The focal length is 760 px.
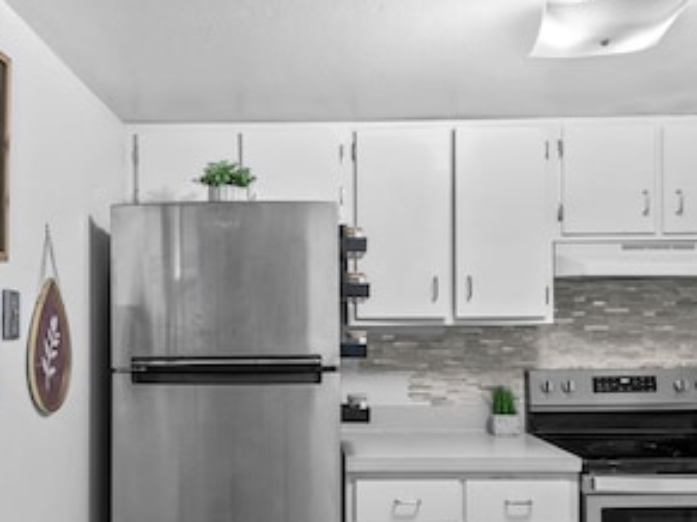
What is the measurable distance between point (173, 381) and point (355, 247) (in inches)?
31.1

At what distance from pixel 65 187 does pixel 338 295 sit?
0.96 m

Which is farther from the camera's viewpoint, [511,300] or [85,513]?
[511,300]

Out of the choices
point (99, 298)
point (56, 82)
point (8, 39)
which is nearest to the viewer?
point (8, 39)

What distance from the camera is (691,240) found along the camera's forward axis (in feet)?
10.3

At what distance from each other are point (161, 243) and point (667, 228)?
1982 mm

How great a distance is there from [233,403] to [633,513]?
1.45m

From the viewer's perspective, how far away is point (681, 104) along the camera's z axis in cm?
305

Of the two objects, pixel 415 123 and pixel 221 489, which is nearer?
pixel 221 489

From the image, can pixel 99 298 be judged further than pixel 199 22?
Yes

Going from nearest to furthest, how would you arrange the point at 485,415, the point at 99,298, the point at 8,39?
the point at 8,39 < the point at 99,298 < the point at 485,415

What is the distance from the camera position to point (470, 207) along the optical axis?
3.10 meters

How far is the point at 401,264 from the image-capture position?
305 cm

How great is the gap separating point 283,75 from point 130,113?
75 centimetres

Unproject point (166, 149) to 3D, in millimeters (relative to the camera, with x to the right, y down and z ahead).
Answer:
(-744, -446, 3062)

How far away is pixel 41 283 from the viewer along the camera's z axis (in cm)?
208

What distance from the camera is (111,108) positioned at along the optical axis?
2.87 m

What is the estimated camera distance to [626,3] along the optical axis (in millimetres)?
1930

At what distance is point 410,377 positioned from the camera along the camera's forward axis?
131 inches

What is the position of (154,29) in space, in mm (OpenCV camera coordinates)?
(-547, -641, 2132)

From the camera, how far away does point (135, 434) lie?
2.50 metres

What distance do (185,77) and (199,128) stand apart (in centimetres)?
55

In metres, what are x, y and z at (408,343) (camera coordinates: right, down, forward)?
(0.25, 0.37, 3.34)
